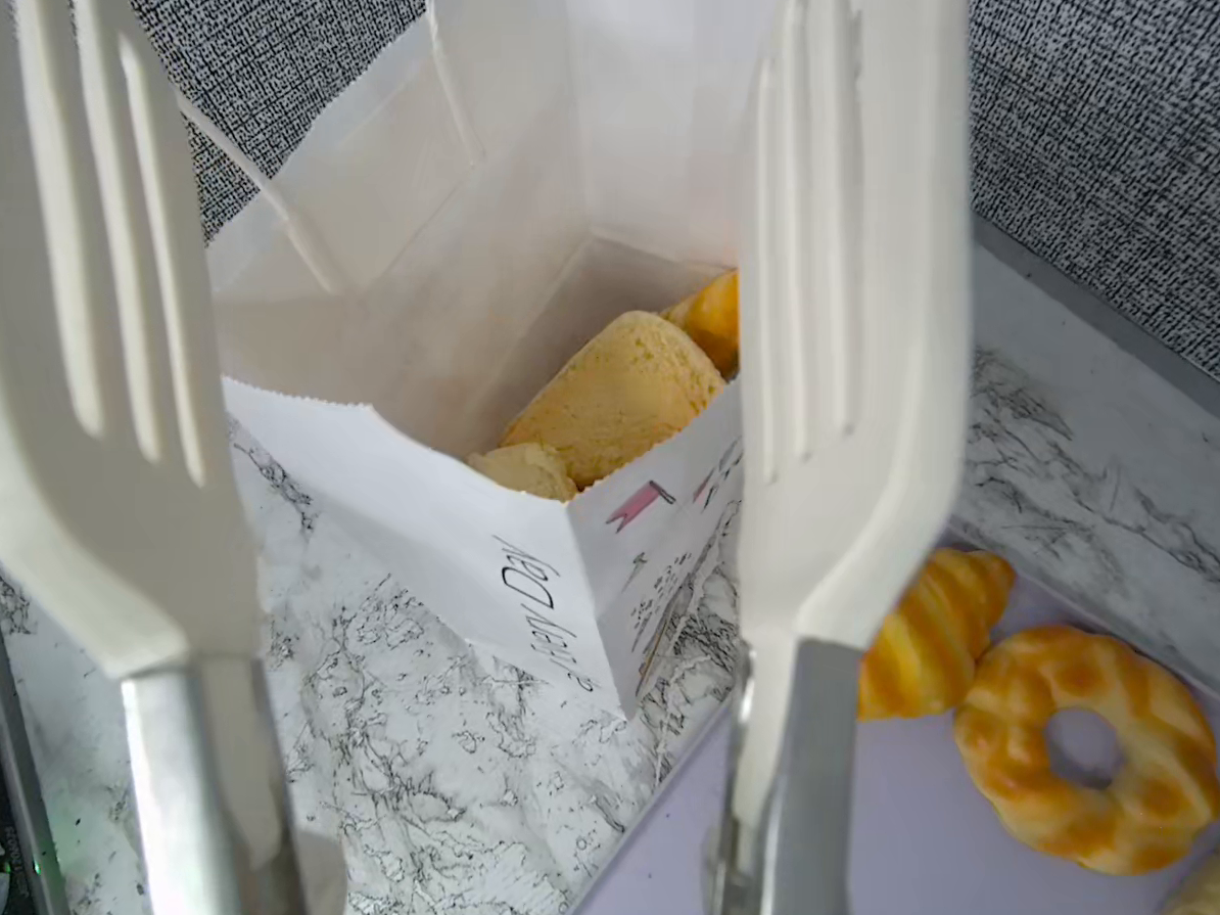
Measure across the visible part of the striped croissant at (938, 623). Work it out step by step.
Actual span ≈ 8.7 cm
Endpoints: (896, 717), (971, 553)
Span in the image = sqrt((971 - 896)^2 + (717 - 553)^2) = 180 px
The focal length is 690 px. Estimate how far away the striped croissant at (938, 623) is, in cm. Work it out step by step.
Depth = focal length * actual span / span in the image = 690 * 8.7 / 180 = 33.3 cm
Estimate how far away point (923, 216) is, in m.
0.061
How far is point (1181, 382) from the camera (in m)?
0.409
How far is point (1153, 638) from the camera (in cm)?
35.1
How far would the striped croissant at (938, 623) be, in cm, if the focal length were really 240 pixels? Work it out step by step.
Depth = focal length * actual span / span in the image = 240 * 8.7 / 180 = 11.6 cm
